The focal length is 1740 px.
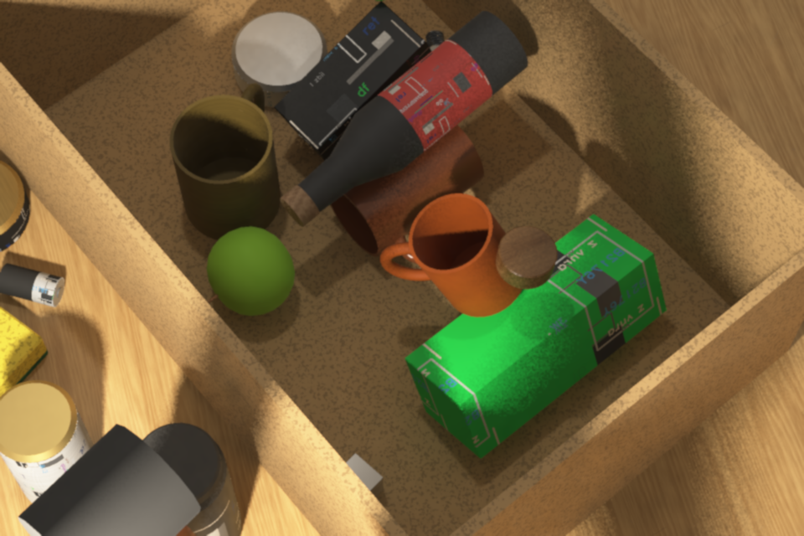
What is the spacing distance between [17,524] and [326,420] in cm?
26.0

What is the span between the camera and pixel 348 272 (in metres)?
1.48

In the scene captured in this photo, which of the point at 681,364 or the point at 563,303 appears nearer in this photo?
the point at 681,364

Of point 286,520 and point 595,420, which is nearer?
point 595,420

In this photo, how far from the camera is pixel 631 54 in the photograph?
4.395 ft

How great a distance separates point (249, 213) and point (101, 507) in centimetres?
71.1

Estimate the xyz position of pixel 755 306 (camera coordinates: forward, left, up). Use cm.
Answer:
(123.6, -25.1, -2.8)

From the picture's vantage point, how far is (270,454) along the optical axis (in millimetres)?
1343

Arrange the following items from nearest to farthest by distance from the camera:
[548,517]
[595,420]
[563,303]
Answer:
[595,420]
[548,517]
[563,303]

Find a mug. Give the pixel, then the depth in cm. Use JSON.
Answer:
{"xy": [226, 153], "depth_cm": 152.3}

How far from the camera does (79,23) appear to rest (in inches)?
58.94

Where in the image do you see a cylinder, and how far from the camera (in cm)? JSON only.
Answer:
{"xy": [526, 257], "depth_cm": 131.4}

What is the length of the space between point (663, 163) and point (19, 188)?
0.54m

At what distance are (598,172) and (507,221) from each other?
9.3 cm

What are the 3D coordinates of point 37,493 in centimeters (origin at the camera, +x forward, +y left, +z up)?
(135.5, 28.4, -17.6)

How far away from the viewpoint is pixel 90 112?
1555 millimetres

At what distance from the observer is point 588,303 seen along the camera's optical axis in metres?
1.37

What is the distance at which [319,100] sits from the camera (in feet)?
4.82

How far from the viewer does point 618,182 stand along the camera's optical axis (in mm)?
1500
